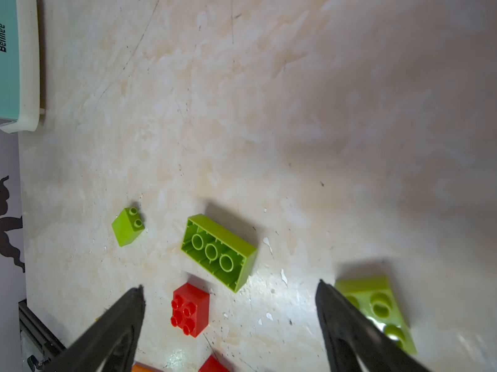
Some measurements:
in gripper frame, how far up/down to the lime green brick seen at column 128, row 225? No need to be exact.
7 cm down.
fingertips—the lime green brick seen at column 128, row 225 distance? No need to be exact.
20 cm.
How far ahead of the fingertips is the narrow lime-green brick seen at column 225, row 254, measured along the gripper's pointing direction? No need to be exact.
6 cm.
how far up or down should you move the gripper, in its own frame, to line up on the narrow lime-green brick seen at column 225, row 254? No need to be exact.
4 cm down.
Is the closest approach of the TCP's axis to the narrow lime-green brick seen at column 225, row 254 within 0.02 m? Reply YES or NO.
NO.
